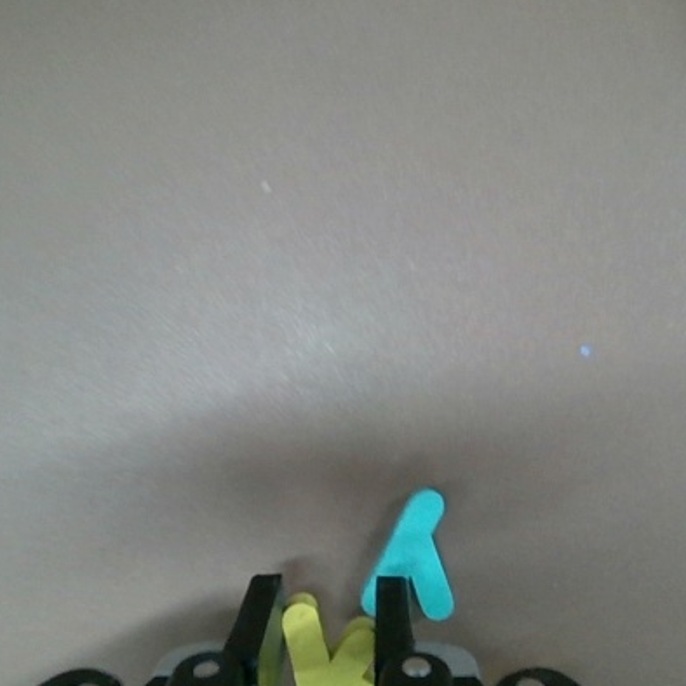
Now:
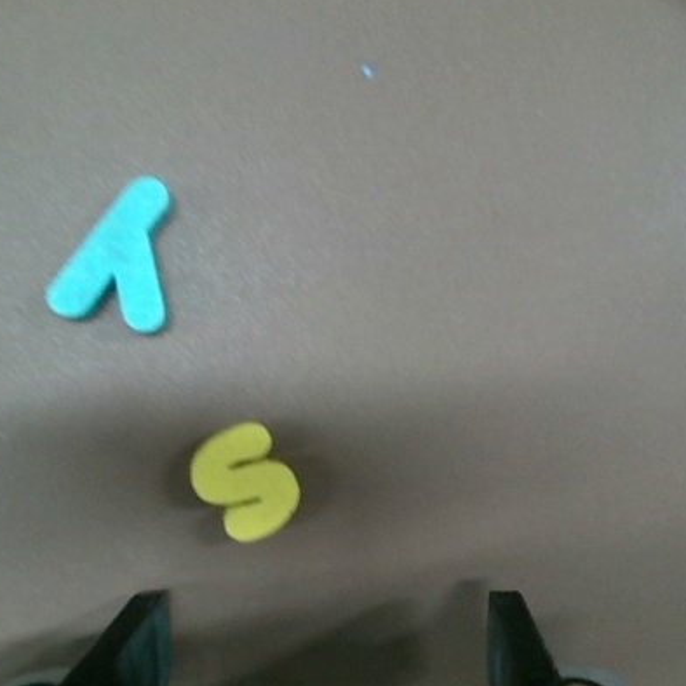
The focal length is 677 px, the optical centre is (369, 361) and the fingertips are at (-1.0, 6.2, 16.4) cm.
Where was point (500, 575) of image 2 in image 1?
out of view
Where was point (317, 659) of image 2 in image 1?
out of view
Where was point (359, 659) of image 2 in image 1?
out of view
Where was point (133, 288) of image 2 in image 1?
[426, 585]
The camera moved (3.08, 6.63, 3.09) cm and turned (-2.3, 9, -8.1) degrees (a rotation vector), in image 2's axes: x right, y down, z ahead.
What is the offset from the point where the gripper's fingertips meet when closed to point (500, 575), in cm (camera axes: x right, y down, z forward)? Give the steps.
Same point in image 1: out of view, so can't triangulate
Depth ≈ 16.9 cm
Right of the camera = (x − centre x) × depth ÷ focal length = (500 − 369) × 16.9 ÷ 677 = 3.3 cm
Down from the camera = (y − centre y) × depth ÷ focal length = (575 − 361) × 16.9 ÷ 677 = 5.3 cm
Offset = (right, down, depth) − fingertips = (3.3, 5.3, 16.9) − (-1.0, 6.2, 16.4) = (4.3, -0.9, 0.5) cm
Between the fingers? maybe
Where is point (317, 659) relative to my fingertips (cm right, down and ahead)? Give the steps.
Same point in image 1: out of view, so can't triangulate
Depth ≈ 15.8 cm
Right of the camera = (x − centre x) × depth ÷ focal length = (317 − 369) × 15.8 ÷ 677 = -1.2 cm
Down from the camera = (y − centre y) × depth ÷ focal length = (659 − 361) × 15.8 ÷ 677 = 7.0 cm
Offset = (right, down, depth) − fingertips = (-1.2, 7.0, 15.8) − (-1.0, 6.2, 16.4) = (-0.2, 0.8, -0.6) cm
Between the fingers? yes
